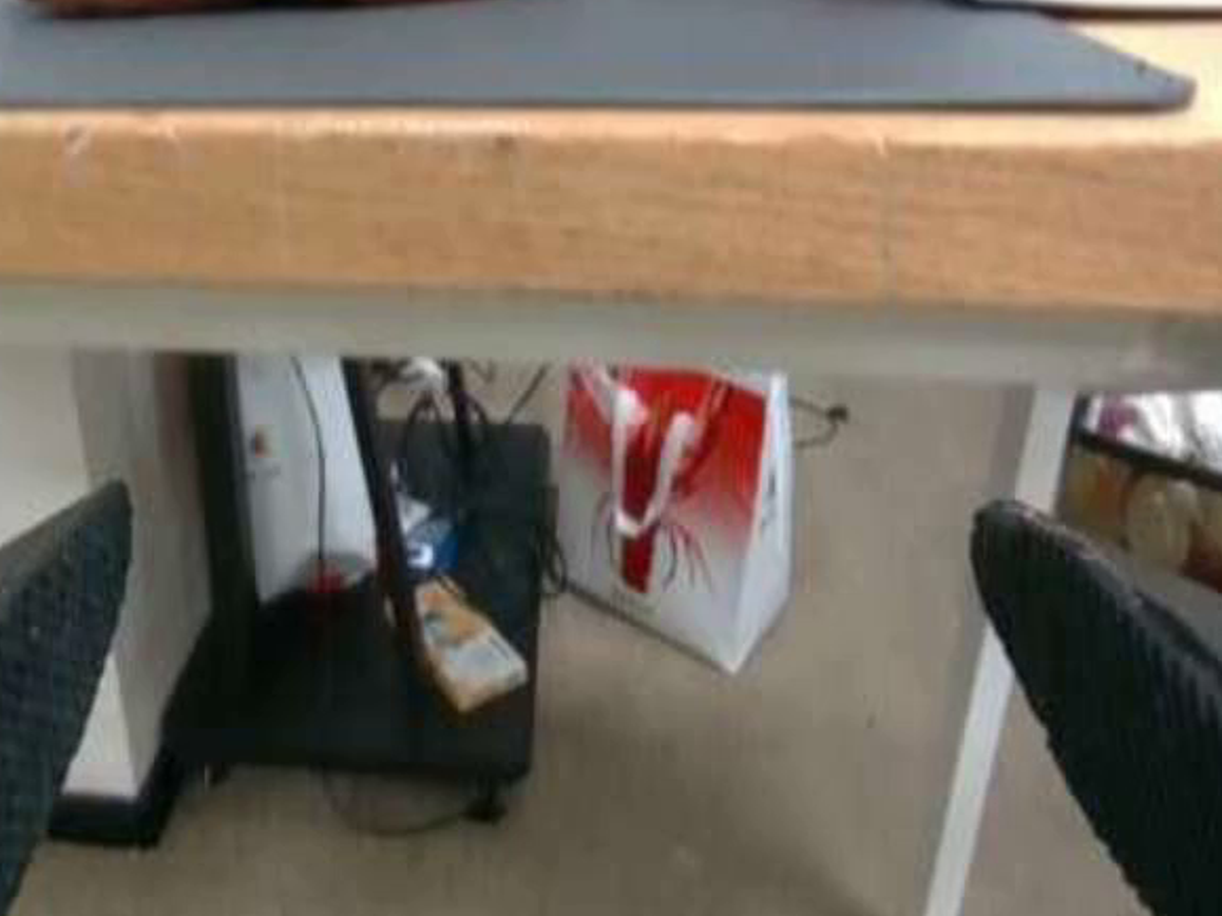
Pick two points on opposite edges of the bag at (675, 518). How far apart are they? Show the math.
True span ≈ 33.3 cm
Opposite edges: (557, 512), (791, 524)
Span in pixels = √((791 − 557)² + (524 − 512)²) = 234 px
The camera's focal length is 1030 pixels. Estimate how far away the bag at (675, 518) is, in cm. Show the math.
Depth = focal length × true span / span in pixels = 1030 × 33.3 / 234 = 146.6 cm
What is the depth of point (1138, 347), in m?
0.187
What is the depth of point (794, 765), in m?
1.269
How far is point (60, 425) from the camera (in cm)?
102.1
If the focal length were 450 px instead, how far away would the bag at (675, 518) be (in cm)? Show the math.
Depth = focal length × true span / span in pixels = 450 × 33.3 / 234 = 64.0 cm
